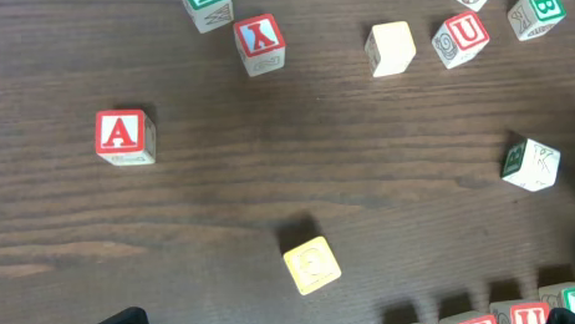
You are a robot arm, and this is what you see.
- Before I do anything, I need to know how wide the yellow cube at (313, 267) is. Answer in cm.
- Around 3.0 cm
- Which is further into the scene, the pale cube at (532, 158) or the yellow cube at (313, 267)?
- The pale cube
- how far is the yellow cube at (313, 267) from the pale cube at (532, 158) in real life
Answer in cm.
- Around 18.9 cm
